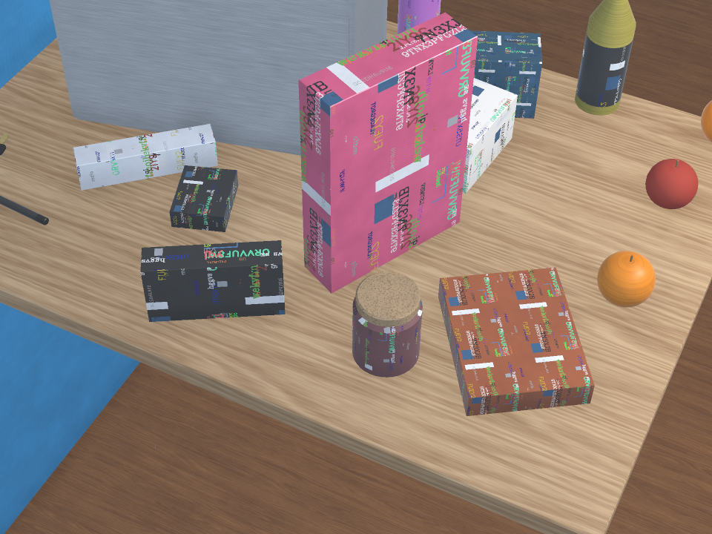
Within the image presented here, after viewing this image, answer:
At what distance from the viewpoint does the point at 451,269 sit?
1537 mm

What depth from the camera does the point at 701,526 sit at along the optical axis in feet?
7.59

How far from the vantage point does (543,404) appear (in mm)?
1388

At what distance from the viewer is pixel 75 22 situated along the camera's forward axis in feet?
5.24

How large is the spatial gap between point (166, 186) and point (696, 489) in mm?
1275

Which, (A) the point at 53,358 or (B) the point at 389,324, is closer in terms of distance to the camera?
(B) the point at 389,324

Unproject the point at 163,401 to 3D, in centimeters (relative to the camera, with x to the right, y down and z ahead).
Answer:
(-38.6, 27.0, 249.9)

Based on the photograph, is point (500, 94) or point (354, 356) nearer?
point (354, 356)

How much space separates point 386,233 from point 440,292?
9.8cm

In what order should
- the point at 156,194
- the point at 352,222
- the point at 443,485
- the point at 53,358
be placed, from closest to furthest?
the point at 443,485
the point at 352,222
the point at 156,194
the point at 53,358

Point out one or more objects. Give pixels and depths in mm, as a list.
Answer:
- jar (386, 324): 1351 mm

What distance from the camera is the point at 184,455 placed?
241.2 cm

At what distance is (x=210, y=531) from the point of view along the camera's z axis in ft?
7.54

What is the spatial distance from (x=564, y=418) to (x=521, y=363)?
7.8cm

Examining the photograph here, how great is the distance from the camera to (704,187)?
1641mm

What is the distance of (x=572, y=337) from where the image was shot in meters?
1.42

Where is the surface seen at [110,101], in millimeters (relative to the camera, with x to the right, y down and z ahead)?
(-332, -223, 1684)

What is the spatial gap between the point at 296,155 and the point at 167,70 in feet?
0.67
